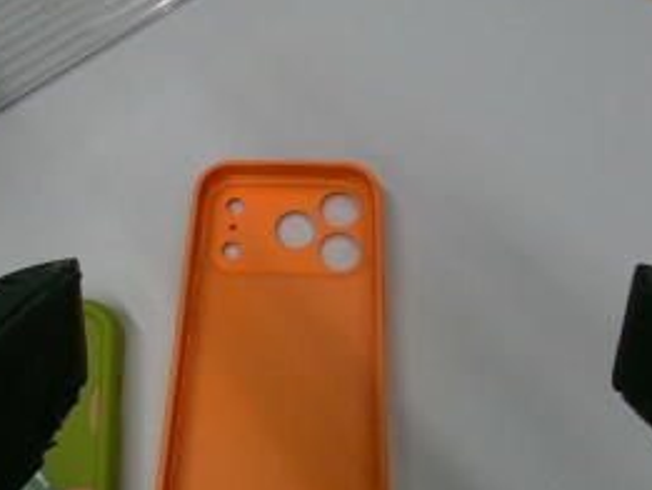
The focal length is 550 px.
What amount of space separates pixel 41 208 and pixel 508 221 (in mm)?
200

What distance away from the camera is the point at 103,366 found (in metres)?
0.190

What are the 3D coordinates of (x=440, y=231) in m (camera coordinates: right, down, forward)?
(0.047, -0.006, 0.227)

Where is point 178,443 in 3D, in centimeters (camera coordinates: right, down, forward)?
(-5.2, 7.0, 18.9)

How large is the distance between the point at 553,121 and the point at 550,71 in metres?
0.030

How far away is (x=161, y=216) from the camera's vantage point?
22.9 cm

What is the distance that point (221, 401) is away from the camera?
0.195 m

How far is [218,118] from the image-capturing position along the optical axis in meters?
0.251

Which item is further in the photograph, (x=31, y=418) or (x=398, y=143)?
(x=398, y=143)

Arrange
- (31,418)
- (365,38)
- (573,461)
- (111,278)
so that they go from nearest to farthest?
1. (31,418)
2. (573,461)
3. (111,278)
4. (365,38)

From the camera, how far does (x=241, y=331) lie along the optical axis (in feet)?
0.677

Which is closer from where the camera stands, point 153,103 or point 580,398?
point 580,398

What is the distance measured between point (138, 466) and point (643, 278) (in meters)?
0.169

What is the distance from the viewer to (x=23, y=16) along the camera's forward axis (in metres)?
0.280

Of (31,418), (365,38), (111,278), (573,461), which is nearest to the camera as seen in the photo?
(31,418)

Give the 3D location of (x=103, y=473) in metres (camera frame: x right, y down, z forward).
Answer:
(-0.073, 0.075, 0.175)

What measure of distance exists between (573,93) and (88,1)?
25.4cm

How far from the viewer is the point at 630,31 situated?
27.6 cm

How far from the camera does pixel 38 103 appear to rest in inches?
10.05

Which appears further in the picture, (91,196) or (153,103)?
(153,103)

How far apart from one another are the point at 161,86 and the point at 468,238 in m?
0.161

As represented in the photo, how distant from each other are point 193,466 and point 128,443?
0.083ft

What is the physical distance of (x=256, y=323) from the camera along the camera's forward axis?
20.8 centimetres
